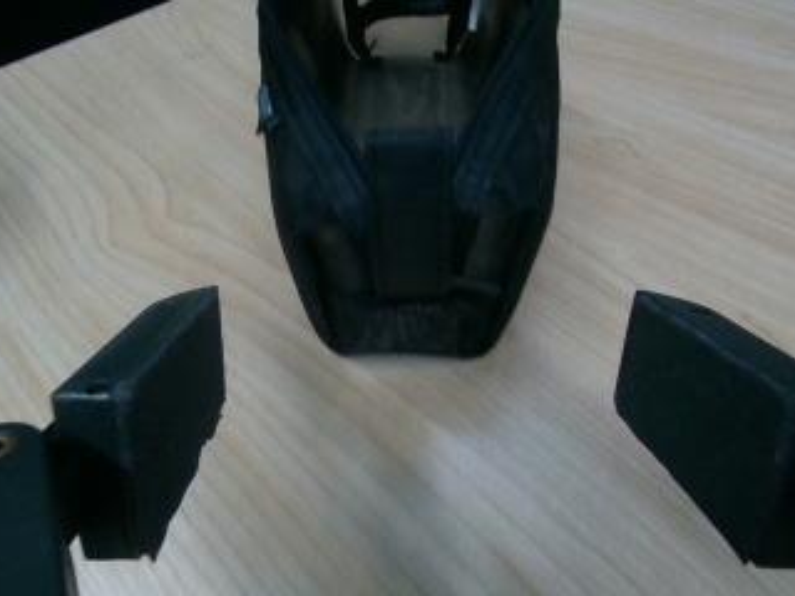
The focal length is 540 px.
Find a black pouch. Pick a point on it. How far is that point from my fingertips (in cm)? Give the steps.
Where the fingertips would meet: at (409, 329), depth ≈ 11.2 cm
Black pouch: at (413, 140), depth ≈ 11.3 cm
Forward = object depth − fingertip depth = 11.3 − 11.2 = 0.1 cm
Right of the fingertips ≈ 0.1 cm
Down from the fingertips ≈ -3.9 cm
Distance = √(forward² + right² + down²) = √(0.1² + 0.1² + (-3.9)²) = 3.9 cm
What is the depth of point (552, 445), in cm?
15.4
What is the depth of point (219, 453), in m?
0.158
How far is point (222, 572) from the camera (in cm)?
13.8
